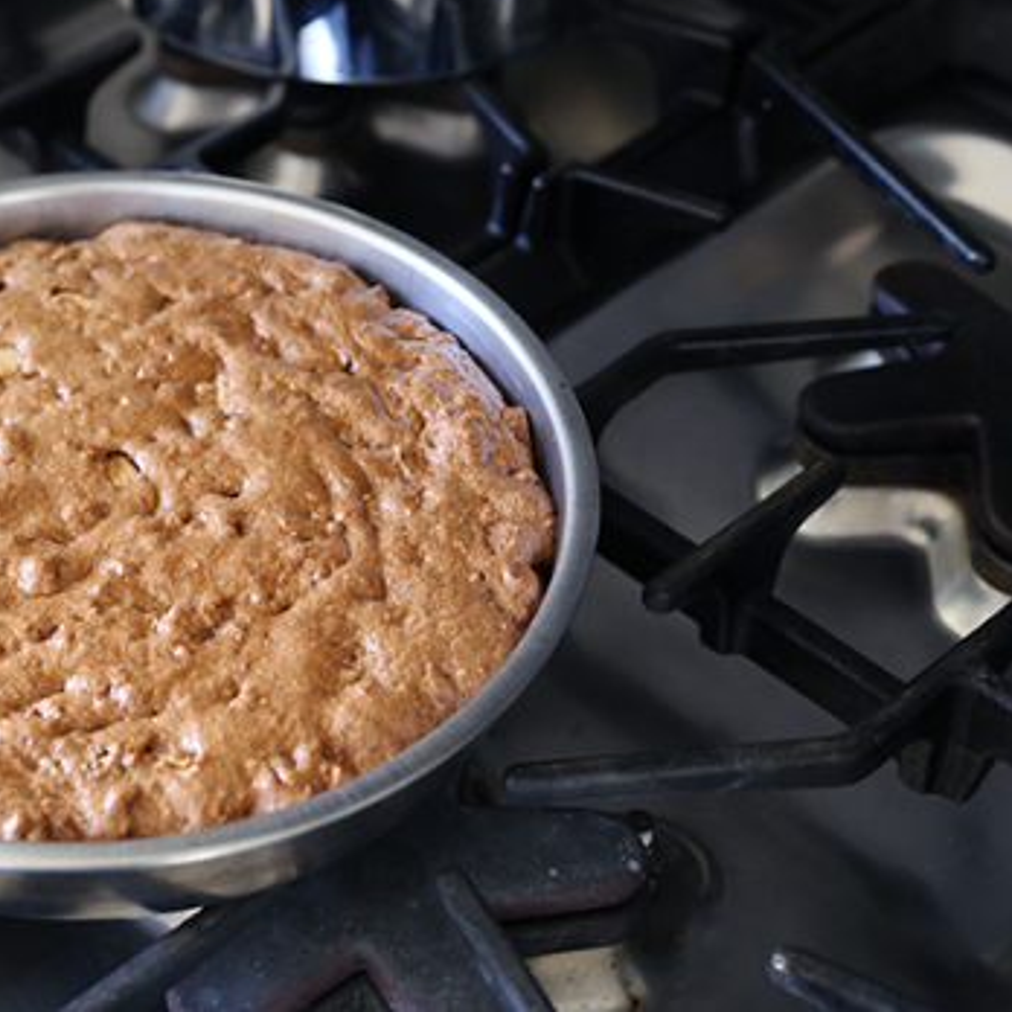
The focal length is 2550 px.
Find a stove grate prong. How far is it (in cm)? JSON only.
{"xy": [745, 353], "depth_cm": 61.9}
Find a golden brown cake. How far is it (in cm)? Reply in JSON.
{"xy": [100, 539], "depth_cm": 56.3}
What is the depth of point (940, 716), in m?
0.548
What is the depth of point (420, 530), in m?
0.563
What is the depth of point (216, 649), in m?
0.541
